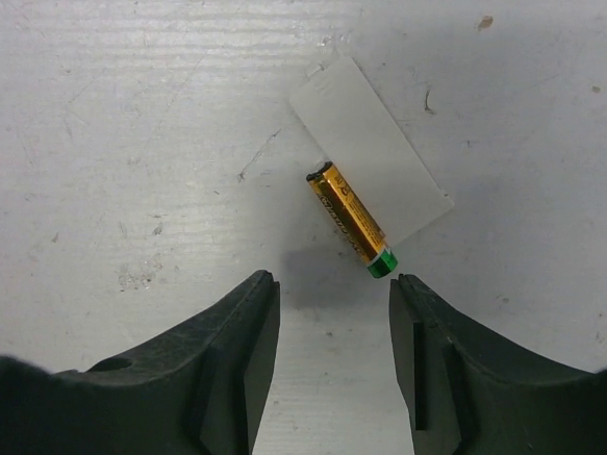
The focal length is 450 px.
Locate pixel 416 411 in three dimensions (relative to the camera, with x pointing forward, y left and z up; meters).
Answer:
(0.104, -0.027, -0.043)

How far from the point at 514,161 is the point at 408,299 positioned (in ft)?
0.220

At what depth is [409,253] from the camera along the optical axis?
159mm

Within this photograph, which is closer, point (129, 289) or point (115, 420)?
point (115, 420)

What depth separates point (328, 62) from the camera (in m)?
0.141

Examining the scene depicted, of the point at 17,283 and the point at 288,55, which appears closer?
the point at 288,55

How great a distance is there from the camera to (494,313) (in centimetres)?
16.5

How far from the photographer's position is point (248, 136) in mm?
150

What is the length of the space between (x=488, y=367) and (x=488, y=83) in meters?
0.102

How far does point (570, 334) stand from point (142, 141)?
0.560 feet

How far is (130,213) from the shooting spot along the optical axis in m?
0.161

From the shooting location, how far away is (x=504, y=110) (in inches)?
5.55

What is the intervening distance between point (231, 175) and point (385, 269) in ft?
0.200

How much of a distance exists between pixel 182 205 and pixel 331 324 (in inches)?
2.71

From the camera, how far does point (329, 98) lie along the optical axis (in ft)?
0.467

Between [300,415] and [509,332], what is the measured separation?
0.090 metres

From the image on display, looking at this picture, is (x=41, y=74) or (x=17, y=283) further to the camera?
(x=17, y=283)

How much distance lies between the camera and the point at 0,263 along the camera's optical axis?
171 millimetres

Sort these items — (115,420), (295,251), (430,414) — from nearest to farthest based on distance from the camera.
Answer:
(115,420), (430,414), (295,251)

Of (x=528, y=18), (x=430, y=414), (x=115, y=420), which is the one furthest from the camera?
(x=528, y=18)

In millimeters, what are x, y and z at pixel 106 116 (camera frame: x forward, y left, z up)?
(151, 63, 36)

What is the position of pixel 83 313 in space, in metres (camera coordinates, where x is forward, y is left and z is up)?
(0.176, 0.081, -0.032)

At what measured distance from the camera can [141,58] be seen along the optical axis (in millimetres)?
144
